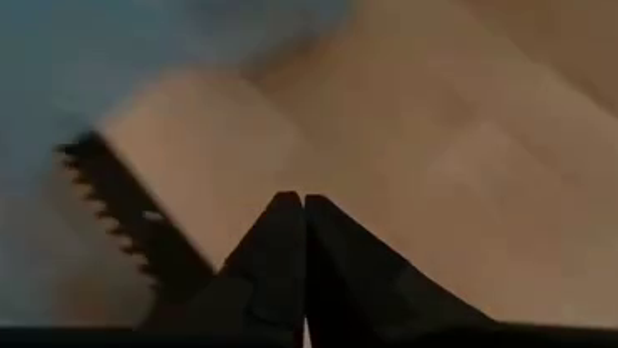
quick check: the spot at pixel (x=602, y=280) or the spot at pixel (x=275, y=153) closer to cam?

the spot at pixel (x=602, y=280)

I'd like the distance from the camera to the spot at pixel (x=218, y=97). Use centimeters.

40.5 cm

What's the camera's distance to the spot at pixel (x=355, y=250) (centimeters)?

8.3 cm

Can you tell how far the spot at pixel (x=523, y=285) is from the camera (centimeters)?

33.6 cm

So how far away from us is the spot at pixel (x=377, y=143) in this picture (centimeters)?

36.4 cm

